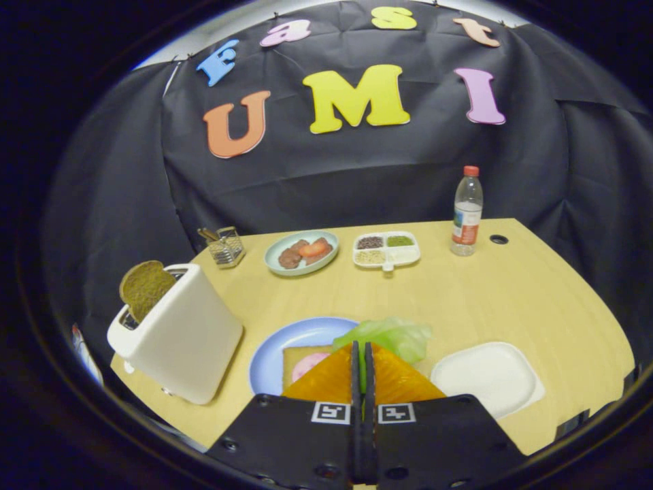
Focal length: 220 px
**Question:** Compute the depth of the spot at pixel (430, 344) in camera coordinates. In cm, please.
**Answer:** 26.4 centimetres

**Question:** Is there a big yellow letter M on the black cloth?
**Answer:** Yes, a big yellow letter M is on the black cloth.

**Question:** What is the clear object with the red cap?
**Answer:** A plastic bottle

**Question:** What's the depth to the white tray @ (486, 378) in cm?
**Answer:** 17.2 centimetres

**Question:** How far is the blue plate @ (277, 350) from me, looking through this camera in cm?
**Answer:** 30.1 centimetres

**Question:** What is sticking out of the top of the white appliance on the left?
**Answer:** A slice of dark bread is sticking out of the white toaster.

